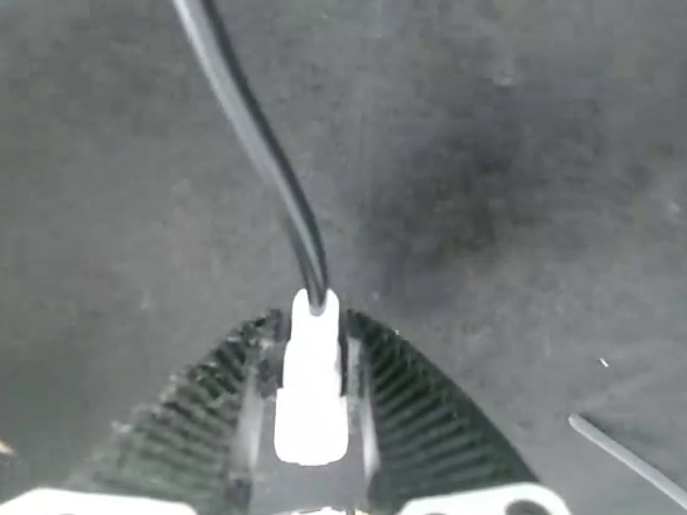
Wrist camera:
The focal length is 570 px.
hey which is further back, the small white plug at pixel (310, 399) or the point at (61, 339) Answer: the point at (61, 339)
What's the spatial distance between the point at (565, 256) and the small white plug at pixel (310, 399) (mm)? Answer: 72 millimeters
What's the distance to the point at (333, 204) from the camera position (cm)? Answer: 13.3 centimeters
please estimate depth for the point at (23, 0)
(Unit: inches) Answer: 4.0 inches
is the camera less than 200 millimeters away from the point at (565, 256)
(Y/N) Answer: Y
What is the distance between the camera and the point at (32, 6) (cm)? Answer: 10.3 centimeters
